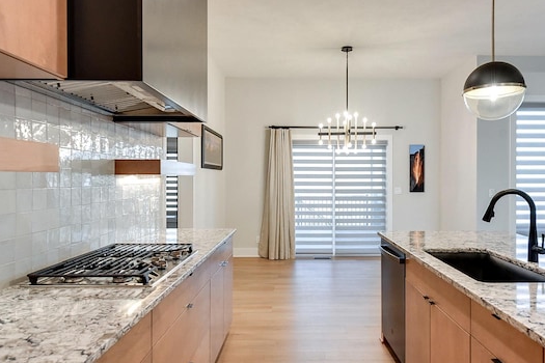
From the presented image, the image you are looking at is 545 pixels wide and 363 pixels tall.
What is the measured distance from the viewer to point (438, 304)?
1.86 metres

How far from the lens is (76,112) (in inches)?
80.9

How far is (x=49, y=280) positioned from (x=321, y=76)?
215 inches

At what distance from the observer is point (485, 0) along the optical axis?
12.1ft

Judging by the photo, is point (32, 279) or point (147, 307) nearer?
point (147, 307)

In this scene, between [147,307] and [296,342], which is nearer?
[147,307]

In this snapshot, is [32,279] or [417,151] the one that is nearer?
[32,279]

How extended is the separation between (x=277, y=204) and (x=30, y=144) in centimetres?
536

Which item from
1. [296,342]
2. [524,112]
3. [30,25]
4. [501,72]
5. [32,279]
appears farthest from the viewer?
[524,112]

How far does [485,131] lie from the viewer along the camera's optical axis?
5161 mm

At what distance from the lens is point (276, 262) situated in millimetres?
6136

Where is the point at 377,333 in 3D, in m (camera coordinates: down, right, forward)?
(1.31, 0.91, 3.32)

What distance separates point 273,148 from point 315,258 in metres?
1.94

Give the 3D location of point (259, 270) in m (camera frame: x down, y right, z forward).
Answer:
(1.30, -0.19, 5.69)

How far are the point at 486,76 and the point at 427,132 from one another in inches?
165

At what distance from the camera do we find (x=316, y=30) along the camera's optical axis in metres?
4.44

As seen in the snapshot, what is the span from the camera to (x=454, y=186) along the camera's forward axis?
5939 millimetres

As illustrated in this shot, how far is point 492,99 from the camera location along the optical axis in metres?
2.68

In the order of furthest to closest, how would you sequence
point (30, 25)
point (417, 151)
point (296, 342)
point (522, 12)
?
point (417, 151)
point (522, 12)
point (296, 342)
point (30, 25)

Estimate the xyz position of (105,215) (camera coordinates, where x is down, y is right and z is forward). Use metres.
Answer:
(0.20, -1.00, 2.38)

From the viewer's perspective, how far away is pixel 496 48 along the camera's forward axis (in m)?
5.03

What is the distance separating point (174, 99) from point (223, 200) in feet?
15.2

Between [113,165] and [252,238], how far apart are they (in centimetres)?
433
